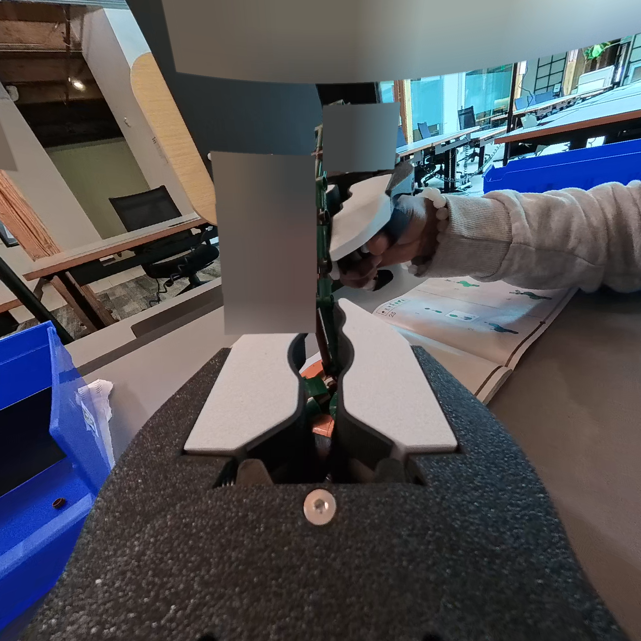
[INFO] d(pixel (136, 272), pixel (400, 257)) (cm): 499.3
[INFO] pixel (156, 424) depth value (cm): 7.0
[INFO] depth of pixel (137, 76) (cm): 35.7
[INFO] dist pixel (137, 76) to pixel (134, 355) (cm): 39.3
